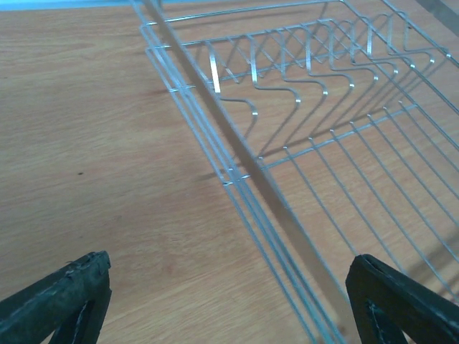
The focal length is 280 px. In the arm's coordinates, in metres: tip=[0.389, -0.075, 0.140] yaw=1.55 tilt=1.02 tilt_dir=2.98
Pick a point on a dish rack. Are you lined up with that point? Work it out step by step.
Dish rack: at (318, 105)
Spot straight below the gripper: (189, 308)
Error right in the image ~ 0.121 m
Error up in the image ~ 0.204 m
Image right, in the arm's axes = (cos(yaw), sin(yaw)) = (cos(1.55), sin(1.55)) = (0.021, 1.000)
Image up, in the arm's axes = (-sin(yaw), cos(yaw)) = (-1.000, 0.021)
Move = error right * image right + error up * image up = 0.121 * (0.021, 1.000) + 0.204 * (-1.000, 0.021) = (-0.201, 0.125) m
Goal = tip + move = (0.389, -0.075) + (-0.201, 0.125) = (0.188, 0.050) m
Length of the move = sqrt((-0.201)**2 + 0.125**2) = 0.237 m
Lined up (within 0.02 m)? 0.237 >= 0.02, so no
